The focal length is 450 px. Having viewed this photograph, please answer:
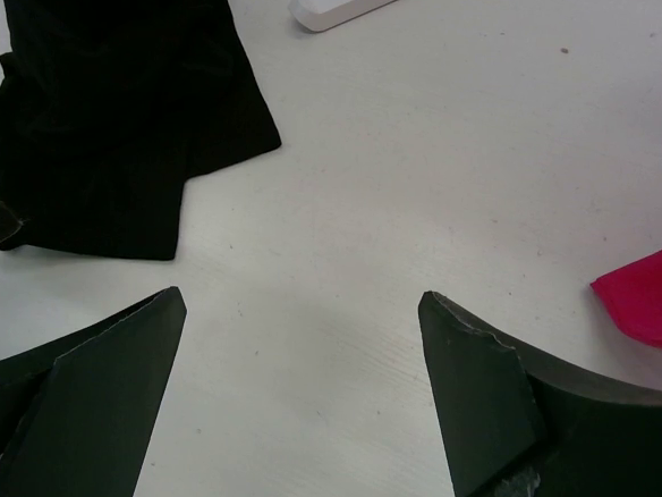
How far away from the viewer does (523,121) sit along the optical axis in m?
0.37

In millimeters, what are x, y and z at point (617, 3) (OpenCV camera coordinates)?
(261, -223, 410)

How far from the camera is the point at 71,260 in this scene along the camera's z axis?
37.2cm

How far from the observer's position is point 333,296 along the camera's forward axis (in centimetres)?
33.3

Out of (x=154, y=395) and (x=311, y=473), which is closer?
(x=154, y=395)

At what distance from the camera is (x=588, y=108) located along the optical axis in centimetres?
37.1

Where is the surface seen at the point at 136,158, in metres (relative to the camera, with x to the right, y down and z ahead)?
(-0.176, -0.082, 0.396)

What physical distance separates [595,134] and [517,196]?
0.09 metres

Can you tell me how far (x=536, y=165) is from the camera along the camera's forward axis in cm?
35.7

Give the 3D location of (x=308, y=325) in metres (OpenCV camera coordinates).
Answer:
(-0.017, 0.056, 0.327)

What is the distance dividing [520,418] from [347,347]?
0.796 feet

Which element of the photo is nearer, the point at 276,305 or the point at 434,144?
the point at 276,305

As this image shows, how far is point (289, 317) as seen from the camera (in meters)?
0.33

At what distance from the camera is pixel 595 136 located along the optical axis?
360 millimetres

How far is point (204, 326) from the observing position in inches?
13.23

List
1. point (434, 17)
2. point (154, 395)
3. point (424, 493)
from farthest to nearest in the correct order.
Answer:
point (434, 17), point (424, 493), point (154, 395)

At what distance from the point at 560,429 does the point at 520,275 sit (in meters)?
0.28

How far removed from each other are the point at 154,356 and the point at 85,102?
0.32 m

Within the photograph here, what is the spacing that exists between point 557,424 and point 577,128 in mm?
362

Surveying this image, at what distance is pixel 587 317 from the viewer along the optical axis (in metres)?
0.31

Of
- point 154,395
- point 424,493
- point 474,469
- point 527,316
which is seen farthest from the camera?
point 527,316

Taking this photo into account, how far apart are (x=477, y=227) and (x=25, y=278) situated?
1.242ft
